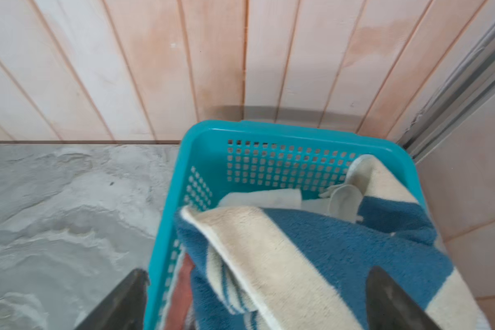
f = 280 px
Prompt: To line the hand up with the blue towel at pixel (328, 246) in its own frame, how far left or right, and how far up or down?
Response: Aligning the claw with the blue towel at pixel (328, 246) in the gripper frame takes 5.9 cm to the right and 9.3 cm down.

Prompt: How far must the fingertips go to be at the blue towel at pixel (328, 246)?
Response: Around 14.5 cm to the blue towel at pixel (328, 246).

